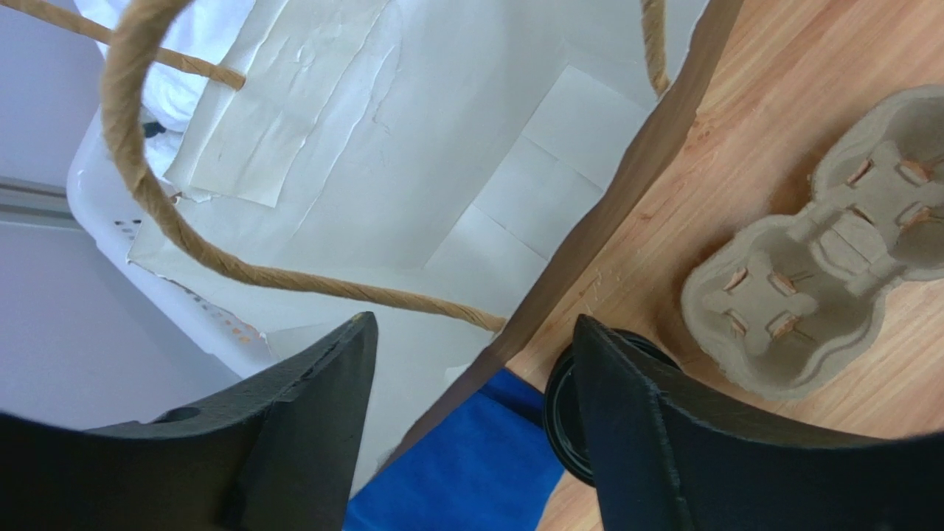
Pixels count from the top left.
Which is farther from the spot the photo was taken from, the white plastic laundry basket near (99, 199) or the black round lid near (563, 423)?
The white plastic laundry basket
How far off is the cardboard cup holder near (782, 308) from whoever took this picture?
About 337 millimeters
